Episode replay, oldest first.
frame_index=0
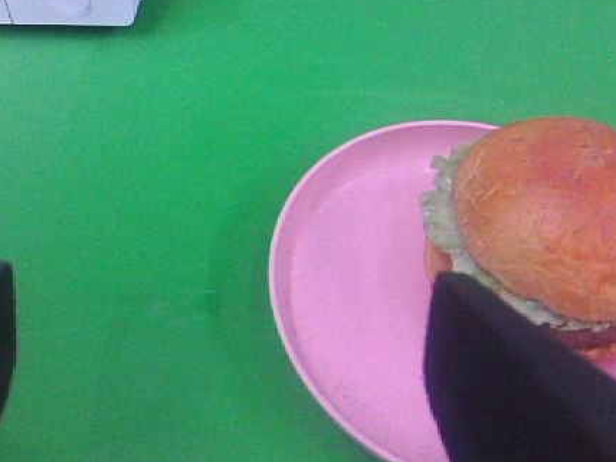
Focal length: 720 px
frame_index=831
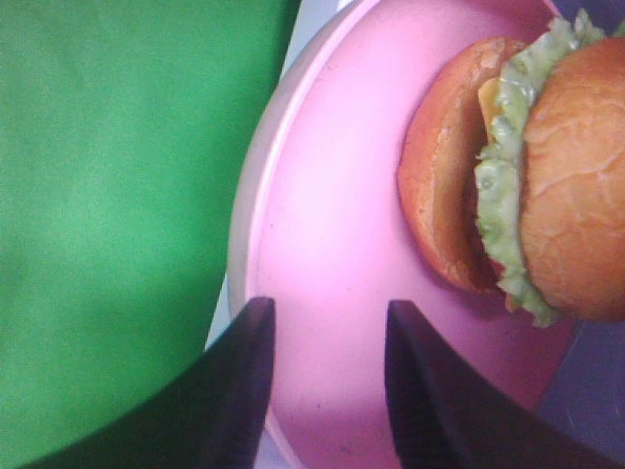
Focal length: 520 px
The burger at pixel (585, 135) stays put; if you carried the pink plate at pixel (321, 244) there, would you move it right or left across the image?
right

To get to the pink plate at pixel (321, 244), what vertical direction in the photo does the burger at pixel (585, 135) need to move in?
down

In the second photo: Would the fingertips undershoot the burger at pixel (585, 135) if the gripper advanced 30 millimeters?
Yep.

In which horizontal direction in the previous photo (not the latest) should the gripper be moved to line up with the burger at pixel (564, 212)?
right

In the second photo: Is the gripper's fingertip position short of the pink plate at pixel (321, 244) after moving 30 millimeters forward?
Yep.

